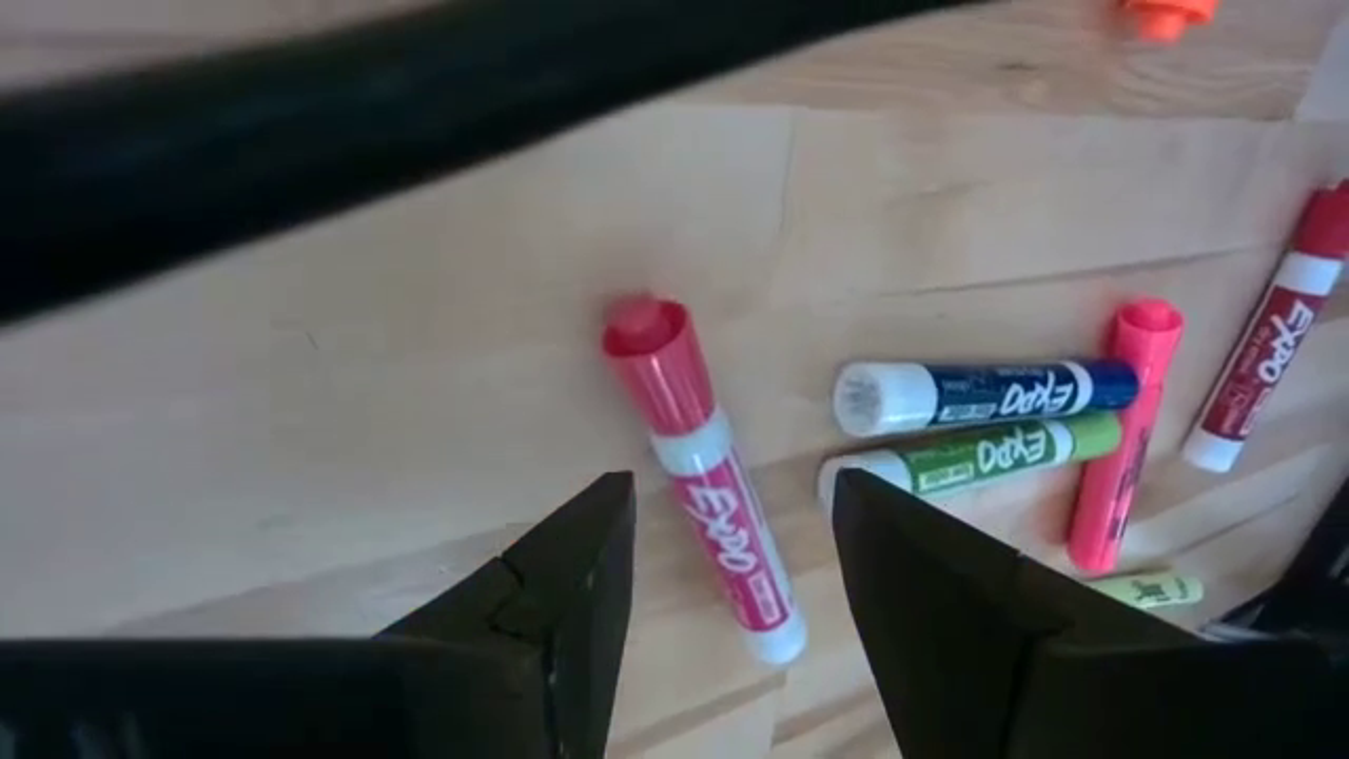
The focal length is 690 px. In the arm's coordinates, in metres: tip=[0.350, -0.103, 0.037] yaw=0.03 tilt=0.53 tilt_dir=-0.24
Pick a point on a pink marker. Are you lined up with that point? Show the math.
Pink marker: pixel (654, 351)
Going straight down, the gripper lands at: (646, 414)
Offset right in the image ≈ 0.000 m
Offset up in the image ≈ 0.014 m
Image right, in the arm's axes = (cos(yaw), sin(yaw)) = (cos(0.03), sin(0.03)) = (1.000, 0.030)
Image up, in the arm's axes = (-sin(yaw), cos(yaw)) = (-0.030, 1.000)
Move = offset right * image right + offset up * image up = 0.000 * (1.000, 0.030) + 0.014 * (-0.030, 1.000) = (0.000, 0.014) m
Goal = tip + move = (0.350, -0.103) + (0.000, 0.014) = (0.350, -0.089) m
Distance to move = sqrt(0.000^2 + 0.014^2) = 0.014 m
Lined up (within 0.02 m)? 0.014 < 0.02, so yes
